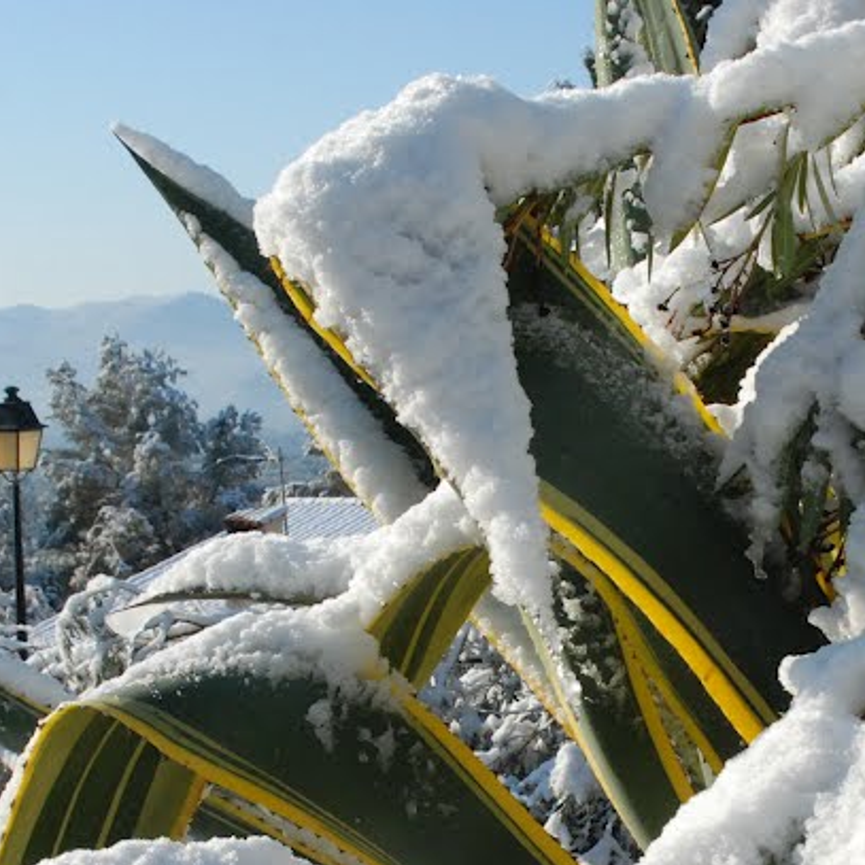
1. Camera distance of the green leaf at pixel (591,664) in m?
The green leaf at pixel (591,664) sits about 2.3 m away.
